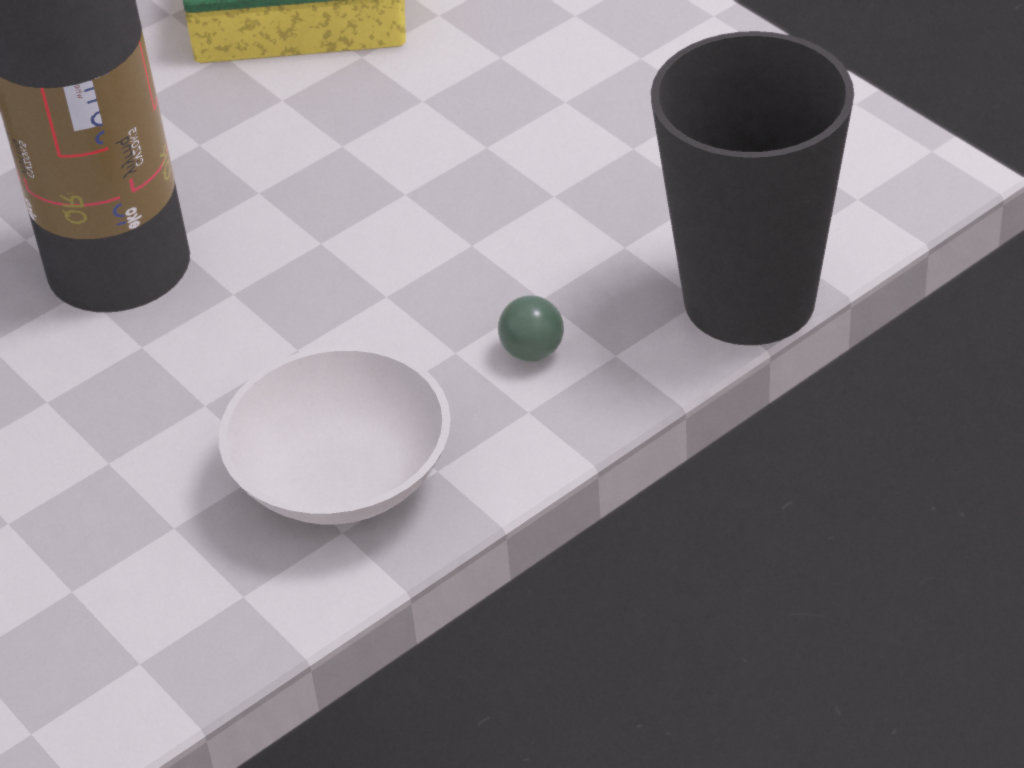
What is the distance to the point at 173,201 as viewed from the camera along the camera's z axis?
3.090 ft

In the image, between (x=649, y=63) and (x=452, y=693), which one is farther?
(x=452, y=693)

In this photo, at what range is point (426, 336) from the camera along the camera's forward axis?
92.9cm

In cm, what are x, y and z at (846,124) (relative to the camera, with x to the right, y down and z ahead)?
(12.1, -9.4, 84.8)

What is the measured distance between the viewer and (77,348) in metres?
0.937

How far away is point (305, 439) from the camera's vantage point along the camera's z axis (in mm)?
888

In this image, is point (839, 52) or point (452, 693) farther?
point (839, 52)

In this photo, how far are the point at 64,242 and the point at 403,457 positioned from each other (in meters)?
0.168

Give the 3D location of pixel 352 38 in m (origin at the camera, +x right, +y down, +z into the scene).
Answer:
(-0.072, -0.156, 1.057)

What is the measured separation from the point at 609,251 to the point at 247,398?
17.2cm

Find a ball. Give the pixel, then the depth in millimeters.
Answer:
(530, 328), 897 millimeters

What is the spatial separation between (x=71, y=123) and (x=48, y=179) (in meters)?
0.032

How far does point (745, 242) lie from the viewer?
0.867 meters

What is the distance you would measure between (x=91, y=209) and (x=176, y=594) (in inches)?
6.50

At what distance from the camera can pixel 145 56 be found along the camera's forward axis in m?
0.895

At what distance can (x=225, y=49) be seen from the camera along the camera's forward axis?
41.64 inches

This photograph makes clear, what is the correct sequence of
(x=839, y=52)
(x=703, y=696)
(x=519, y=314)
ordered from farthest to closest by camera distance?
(x=839, y=52) → (x=703, y=696) → (x=519, y=314)

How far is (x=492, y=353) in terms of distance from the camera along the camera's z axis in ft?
3.018

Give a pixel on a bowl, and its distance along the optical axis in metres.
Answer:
(335,433), 0.889 metres
